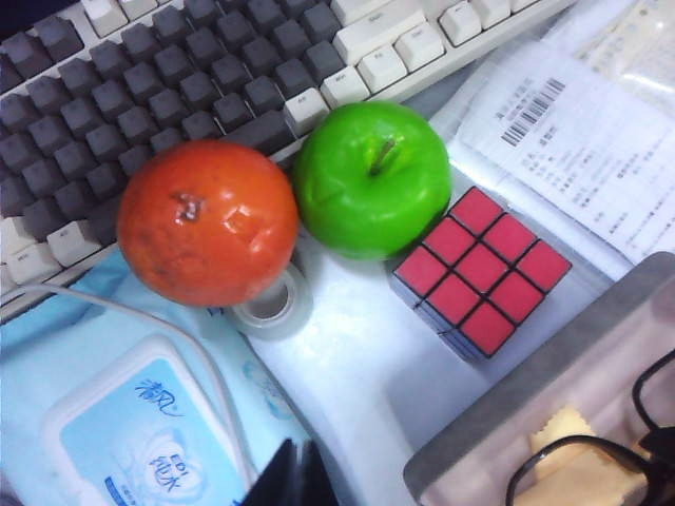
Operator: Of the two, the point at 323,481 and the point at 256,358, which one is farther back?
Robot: point at 256,358
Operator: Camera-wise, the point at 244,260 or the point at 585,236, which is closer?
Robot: point at 244,260
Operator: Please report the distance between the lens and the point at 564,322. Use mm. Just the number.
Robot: 262
